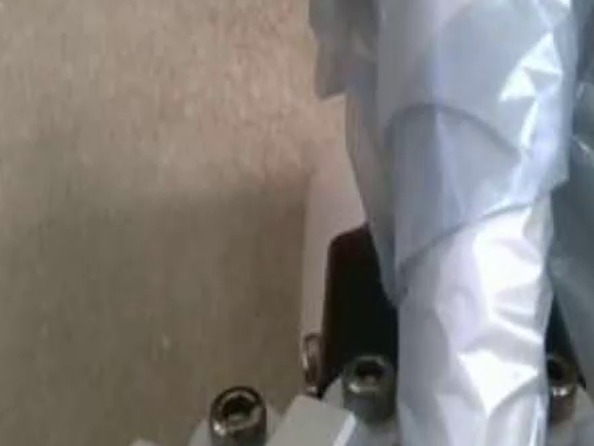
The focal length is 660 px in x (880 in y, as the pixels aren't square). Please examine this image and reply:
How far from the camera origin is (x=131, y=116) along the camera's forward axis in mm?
389

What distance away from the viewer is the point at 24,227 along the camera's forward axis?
36.5 centimetres

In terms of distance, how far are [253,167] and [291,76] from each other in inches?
2.03

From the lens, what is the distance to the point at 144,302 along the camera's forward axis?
0.36m

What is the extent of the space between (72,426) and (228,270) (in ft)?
0.32

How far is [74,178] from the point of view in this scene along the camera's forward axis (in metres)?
0.38

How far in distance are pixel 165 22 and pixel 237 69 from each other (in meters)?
0.05

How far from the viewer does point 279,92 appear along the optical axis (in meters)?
0.40

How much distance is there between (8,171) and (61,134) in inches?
1.21

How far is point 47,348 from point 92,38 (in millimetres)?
140

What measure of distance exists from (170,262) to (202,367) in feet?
0.15

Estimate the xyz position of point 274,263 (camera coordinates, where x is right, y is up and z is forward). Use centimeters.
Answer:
(-1.1, -1.6, 37.3)

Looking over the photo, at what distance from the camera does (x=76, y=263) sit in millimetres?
361

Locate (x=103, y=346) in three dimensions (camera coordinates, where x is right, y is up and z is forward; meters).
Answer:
(-0.097, -0.047, 0.350)

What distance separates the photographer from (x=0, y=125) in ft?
1.26

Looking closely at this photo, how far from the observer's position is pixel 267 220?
378mm

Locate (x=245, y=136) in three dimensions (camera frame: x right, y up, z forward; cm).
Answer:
(-2.9, 3.8, 39.2)

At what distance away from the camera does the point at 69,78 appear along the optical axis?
1.293 feet
